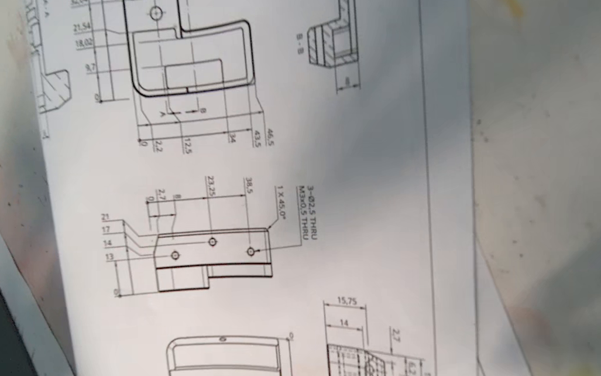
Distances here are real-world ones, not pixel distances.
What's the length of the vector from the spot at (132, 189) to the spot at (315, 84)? approximately 8 cm
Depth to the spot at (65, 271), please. approximately 16 cm
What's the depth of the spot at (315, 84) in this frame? approximately 13 cm
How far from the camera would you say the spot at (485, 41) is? approximately 10 cm
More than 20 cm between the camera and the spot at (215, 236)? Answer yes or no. no
